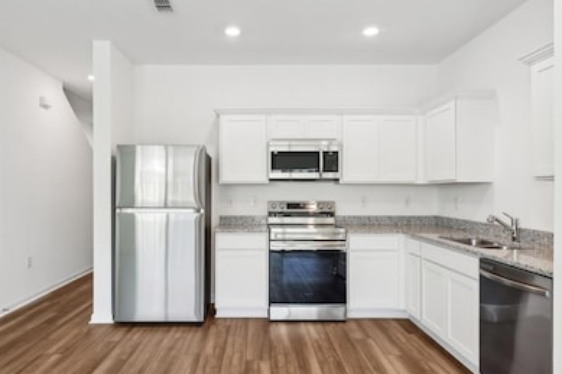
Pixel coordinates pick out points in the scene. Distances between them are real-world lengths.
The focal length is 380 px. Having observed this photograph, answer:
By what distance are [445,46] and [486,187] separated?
151cm

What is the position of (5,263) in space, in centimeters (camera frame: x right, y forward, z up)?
(-288, 377, -79)

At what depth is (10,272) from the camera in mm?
3859

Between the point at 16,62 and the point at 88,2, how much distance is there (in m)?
1.79

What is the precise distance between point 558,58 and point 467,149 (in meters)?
1.79

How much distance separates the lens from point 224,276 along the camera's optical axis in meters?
3.85

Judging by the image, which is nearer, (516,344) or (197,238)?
(516,344)

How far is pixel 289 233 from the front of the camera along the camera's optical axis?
384 centimetres

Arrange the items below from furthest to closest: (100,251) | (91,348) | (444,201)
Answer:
(444,201), (100,251), (91,348)

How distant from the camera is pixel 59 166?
493cm

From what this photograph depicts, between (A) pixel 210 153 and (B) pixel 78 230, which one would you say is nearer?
(A) pixel 210 153

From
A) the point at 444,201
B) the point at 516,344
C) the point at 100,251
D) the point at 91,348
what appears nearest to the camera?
the point at 516,344

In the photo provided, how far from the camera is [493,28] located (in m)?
3.51

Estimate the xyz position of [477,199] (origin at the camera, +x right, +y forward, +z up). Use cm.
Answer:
(184, 374, -12)

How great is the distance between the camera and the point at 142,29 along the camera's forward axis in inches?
133

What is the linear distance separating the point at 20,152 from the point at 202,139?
6.63ft

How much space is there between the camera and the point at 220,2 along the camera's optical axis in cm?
289

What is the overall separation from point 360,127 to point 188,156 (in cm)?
187

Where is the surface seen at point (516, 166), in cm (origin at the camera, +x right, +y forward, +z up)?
(190, 325, 17)

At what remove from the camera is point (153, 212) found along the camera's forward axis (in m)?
3.60

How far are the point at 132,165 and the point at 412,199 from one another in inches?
123

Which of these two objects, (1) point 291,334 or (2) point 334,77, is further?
(2) point 334,77

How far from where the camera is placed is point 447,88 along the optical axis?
4.34m
